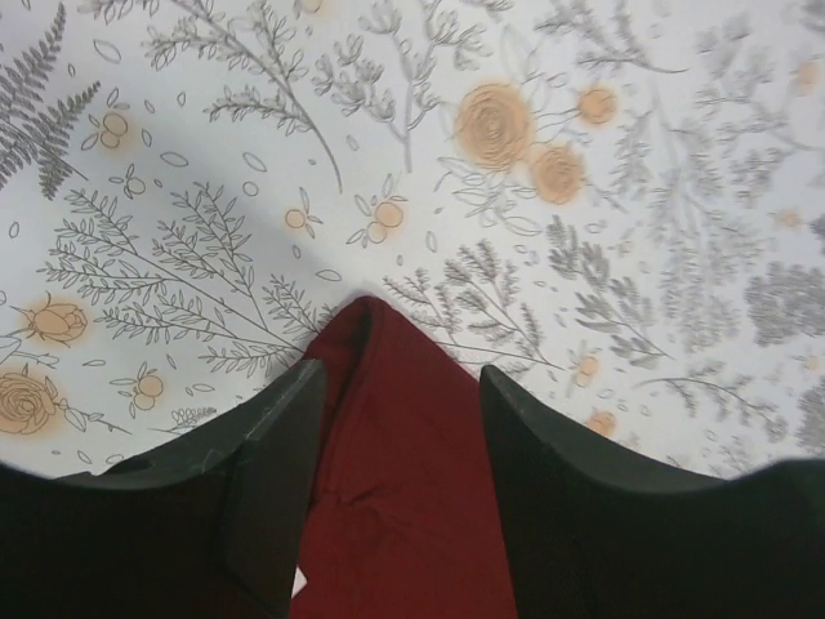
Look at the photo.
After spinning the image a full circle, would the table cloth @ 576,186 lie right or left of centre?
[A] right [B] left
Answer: A
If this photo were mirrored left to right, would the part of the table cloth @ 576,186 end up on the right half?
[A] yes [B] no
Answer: B
